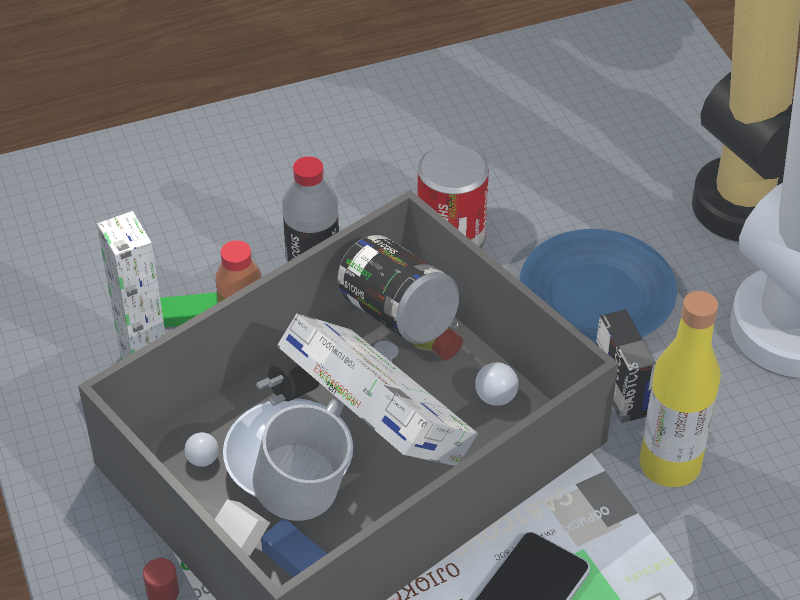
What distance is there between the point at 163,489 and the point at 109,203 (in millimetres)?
486

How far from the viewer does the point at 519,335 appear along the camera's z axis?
5.714ft

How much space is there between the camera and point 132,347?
172.5cm

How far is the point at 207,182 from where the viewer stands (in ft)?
6.467

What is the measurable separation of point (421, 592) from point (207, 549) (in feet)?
0.670

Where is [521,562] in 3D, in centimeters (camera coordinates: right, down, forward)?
(11.2, 24.2, 162.1)

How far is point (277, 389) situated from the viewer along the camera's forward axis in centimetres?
171.3

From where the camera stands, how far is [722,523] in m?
1.663

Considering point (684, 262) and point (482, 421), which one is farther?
point (684, 262)

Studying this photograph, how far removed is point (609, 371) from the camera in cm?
163.4

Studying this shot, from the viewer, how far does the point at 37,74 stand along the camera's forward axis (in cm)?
347.5

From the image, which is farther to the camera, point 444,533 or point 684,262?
point 684,262

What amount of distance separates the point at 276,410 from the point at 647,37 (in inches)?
28.88

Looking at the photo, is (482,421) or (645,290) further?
(645,290)

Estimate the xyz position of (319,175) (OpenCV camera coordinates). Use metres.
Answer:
(-0.080, -0.124, 1.750)

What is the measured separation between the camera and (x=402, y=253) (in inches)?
67.31

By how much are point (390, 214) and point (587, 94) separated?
405 mm

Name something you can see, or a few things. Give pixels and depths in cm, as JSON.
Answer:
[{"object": "box", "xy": [630, 364], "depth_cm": 168.6}, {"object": "cylinder", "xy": [160, 580], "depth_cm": 157.8}]
